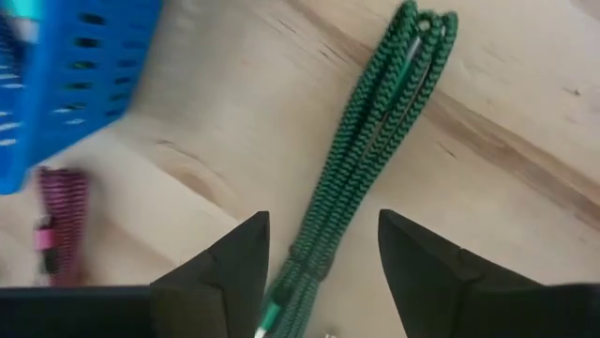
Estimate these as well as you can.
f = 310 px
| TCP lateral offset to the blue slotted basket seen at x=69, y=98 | 8.0 cm left. |
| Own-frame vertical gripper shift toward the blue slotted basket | Up. |
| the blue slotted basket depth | 9.2 cm. |
